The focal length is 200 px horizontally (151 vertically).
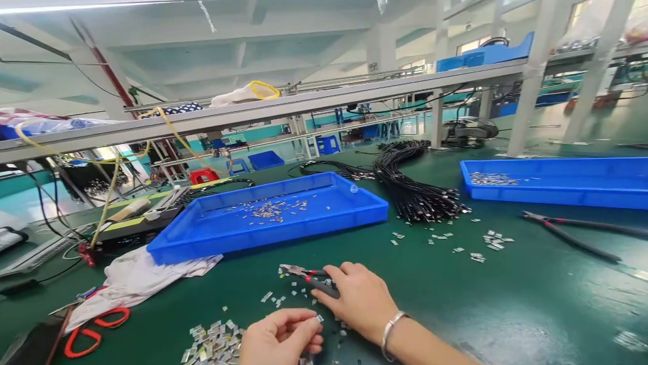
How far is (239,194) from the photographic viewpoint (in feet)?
2.419

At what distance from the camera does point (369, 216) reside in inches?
20.01

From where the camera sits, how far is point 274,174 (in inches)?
42.48

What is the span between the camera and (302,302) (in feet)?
1.114

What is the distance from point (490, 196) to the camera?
58.3 centimetres

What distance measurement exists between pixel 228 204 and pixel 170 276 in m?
0.371

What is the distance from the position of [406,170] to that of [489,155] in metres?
0.320

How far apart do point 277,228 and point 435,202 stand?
1.283 feet

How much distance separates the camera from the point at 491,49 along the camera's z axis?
74.3 cm

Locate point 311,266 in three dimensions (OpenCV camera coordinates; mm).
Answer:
(-28, 221, 409)

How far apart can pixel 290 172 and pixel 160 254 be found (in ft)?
2.506

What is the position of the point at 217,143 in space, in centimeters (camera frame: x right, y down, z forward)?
(-29.7, -14.7, 50.4)

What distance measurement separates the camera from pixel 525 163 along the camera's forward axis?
2.353 feet

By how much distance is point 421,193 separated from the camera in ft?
1.828

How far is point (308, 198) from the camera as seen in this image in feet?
2.337

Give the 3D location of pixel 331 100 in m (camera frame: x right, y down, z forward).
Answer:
(0.017, -0.294, 0.522)

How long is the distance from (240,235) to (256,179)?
2.292ft

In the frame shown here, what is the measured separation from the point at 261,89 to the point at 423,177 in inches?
34.97
